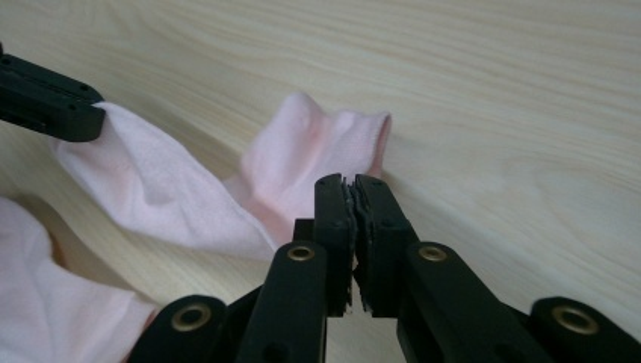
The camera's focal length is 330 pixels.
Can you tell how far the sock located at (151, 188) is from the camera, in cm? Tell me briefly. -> About 13.8 centimeters from the camera.
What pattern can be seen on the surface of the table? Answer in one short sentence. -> The table has a pale wood-grain pattern.
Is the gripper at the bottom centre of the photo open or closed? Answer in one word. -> Closed
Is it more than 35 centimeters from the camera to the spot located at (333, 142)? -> No.
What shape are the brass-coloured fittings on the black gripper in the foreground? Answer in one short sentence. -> They are round rings.
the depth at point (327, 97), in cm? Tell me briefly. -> Looks like 17.9 centimeters.
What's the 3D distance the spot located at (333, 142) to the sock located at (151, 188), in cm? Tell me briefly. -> approx 8.0 centimeters
